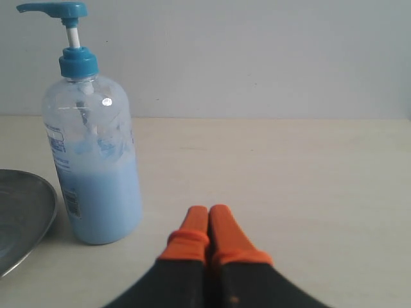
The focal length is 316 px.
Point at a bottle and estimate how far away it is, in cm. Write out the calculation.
Location: (93, 161)
Edges: (47, 128), (128, 108)
Span in the image = √((128 - 47)² + (128 - 108)²) = 83 px
True span ≈ 8.2 cm
Depth = focal length × true span / span in the image = 316 × 8.2 / 83 = 31.2 cm
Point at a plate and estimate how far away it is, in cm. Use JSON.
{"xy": [22, 219], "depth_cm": 41.7}
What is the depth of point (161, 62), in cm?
65.1
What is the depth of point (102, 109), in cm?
31.3
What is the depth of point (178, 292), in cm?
6.6
